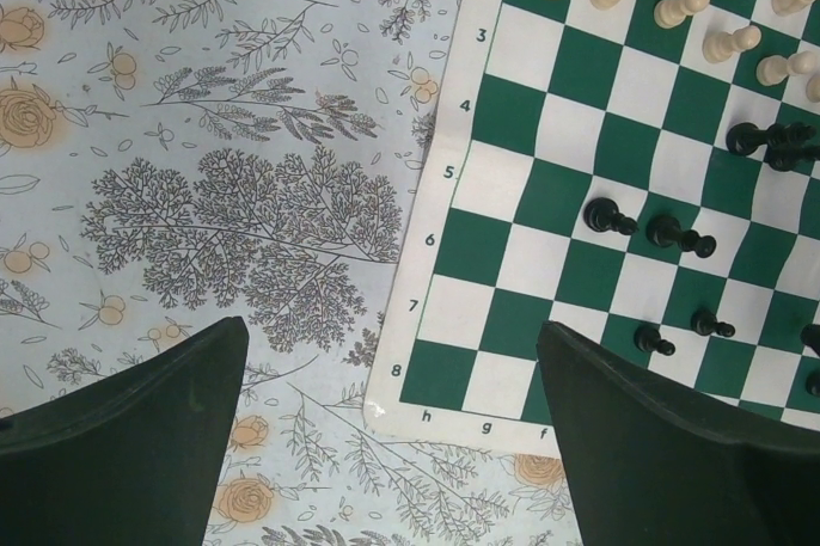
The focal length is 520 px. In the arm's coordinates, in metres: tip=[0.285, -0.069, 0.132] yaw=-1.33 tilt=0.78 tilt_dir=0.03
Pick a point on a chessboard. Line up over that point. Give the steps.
Chessboard: at (591, 109)
Where the gripper would land: (349, 272)
Error right in the image ~ 0.134 m
Error up in the image ~ 0.090 m
Image right, in the arm's axes = (cos(yaw), sin(yaw)) = (cos(-1.33), sin(-1.33)) = (0.238, -0.971)
Image up, in the arm's axes = (-sin(yaw), cos(yaw)) = (0.971, 0.238)
Move = error right * image right + error up * image up = 0.134 * (0.238, -0.971) + 0.090 * (0.971, 0.238) = (0.119, -0.109) m
New position = tip + move = (0.285, -0.069) + (0.119, -0.109) = (0.404, -0.178) m
Length of the move = sqrt(0.119**2 + (-0.109)**2) = 0.161 m
Lined up before moving (within 0.02 m)? 0.161 >= 0.02, so no
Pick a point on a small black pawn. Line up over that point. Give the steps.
Small black pawn: at (707, 325)
Where the gripper would land: (349, 272)
Error right in the image ~ 0.216 m
Error up in the image ~ -0.035 m
Image right, in the arm's axes = (cos(yaw), sin(yaw)) = (cos(-1.33), sin(-1.33)) = (0.238, -0.971)
Image up, in the arm's axes = (-sin(yaw), cos(yaw)) = (0.971, 0.238)
Move = error right * image right + error up * image up = 0.216 * (0.238, -0.971) + (-0.035) * (0.971, 0.238) = (0.017, -0.218) m
New position = tip + move = (0.285, -0.069) + (0.017, -0.218) = (0.302, -0.287) m
Length of the move = sqrt(0.017**2 + (-0.218)**2) = 0.219 m
Lined up before moving (within 0.02 m)? 0.219 >= 0.02, so no
